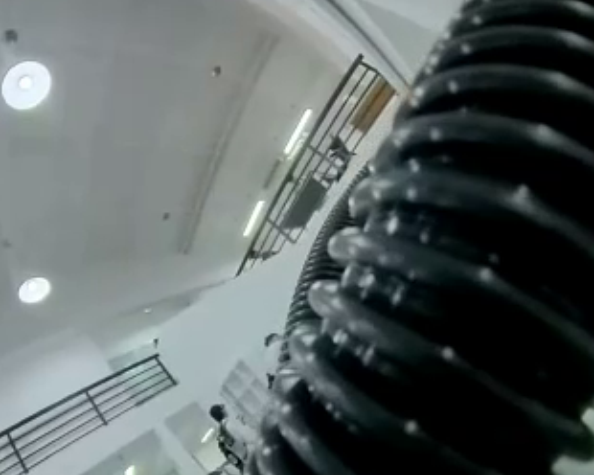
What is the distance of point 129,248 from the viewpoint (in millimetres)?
6577

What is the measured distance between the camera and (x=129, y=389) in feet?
15.119

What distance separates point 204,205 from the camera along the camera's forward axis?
7637mm

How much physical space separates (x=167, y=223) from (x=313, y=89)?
4.938 metres

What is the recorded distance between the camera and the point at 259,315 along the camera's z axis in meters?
3.531

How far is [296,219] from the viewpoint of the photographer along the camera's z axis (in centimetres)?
556.9

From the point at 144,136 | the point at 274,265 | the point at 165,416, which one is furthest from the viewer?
the point at 144,136

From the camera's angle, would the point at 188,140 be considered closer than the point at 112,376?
No

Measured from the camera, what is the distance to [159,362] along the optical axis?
5434 mm

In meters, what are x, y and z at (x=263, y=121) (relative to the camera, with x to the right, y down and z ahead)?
(-0.806, -2.843, 7.339)

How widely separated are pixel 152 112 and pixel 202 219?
320.2 centimetres

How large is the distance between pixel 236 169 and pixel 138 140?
271.2cm

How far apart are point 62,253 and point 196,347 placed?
354.7cm

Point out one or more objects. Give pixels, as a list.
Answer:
- hose (466, 345)

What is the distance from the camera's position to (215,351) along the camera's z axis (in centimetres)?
413.0

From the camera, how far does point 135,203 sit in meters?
6.126

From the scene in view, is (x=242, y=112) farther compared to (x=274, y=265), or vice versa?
(x=242, y=112)

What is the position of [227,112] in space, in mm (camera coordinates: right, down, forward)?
(-1504, -2802, 6557)
